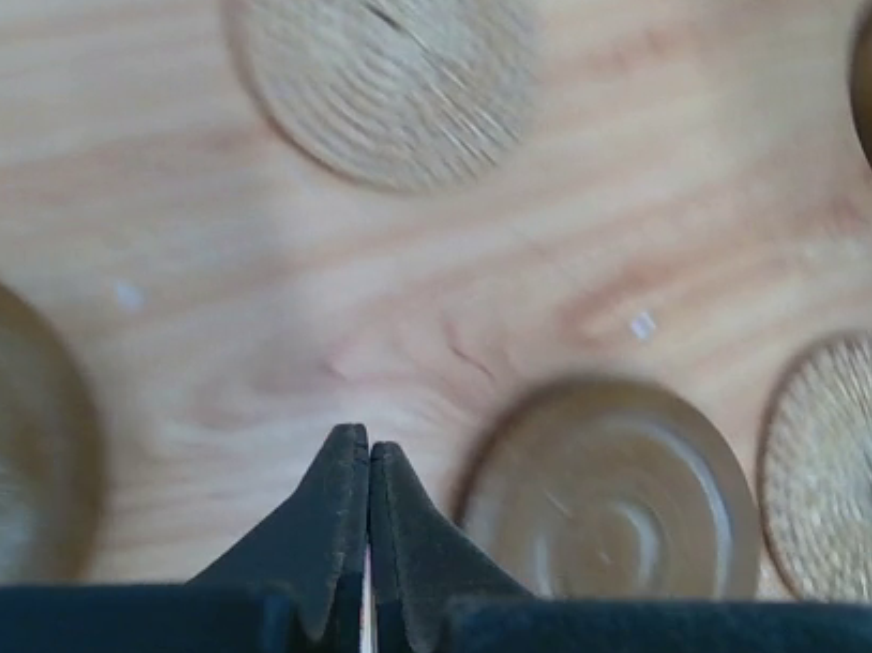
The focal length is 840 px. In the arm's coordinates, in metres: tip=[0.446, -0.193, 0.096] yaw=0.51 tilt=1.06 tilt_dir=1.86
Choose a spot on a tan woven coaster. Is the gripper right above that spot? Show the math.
Tan woven coaster: pixel (380, 1)
Spot straight below the gripper: (259, 455)
Error right in the picture ≈ 0.030 m
Error up in the picture ≈ 0.136 m
Picture right, in the arm's axes = (cos(yaw), sin(yaw)) = (cos(0.51), sin(0.51)) = (0.873, 0.488)
Picture up, in the arm's axes = (-sin(yaw), cos(yaw)) = (-0.488, 0.873)
Move = error right * picture right + error up * picture up = 0.030 * (0.873, 0.488) + 0.136 * (-0.488, 0.873) = (-0.040, 0.133) m
Goal = tip + move = (0.446, -0.193) + (-0.040, 0.133) = (0.406, -0.060) m
Distance to move = sqrt((-0.040)^2 + 0.133^2) = 0.139 m
Lined up (within 0.02 m)? 0.139 >= 0.02, so no
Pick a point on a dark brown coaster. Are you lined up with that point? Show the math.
Dark brown coaster: pixel (607, 493)
Spot straight below the gripper: (259, 455)
Error right in the picture ≈ 0.113 m
Error up in the picture ≈ -0.009 m
Picture right, in the arm's axes = (cos(yaw), sin(yaw)) = (cos(0.51), sin(0.51)) = (0.873, 0.488)
Picture up, in the arm's axes = (-sin(yaw), cos(yaw)) = (-0.488, 0.873)
Move = error right * picture right + error up * picture up = 0.113 * (0.873, 0.488) + (-0.009) * (-0.488, 0.873) = (0.103, 0.047) m
Goal = tip + move = (0.446, -0.193) + (0.103, 0.047) = (0.549, -0.146) m
Distance to move = sqrt(0.103^2 + 0.047^2) = 0.113 m
Lined up (within 0.02 m)? 0.113 >= 0.02, so no
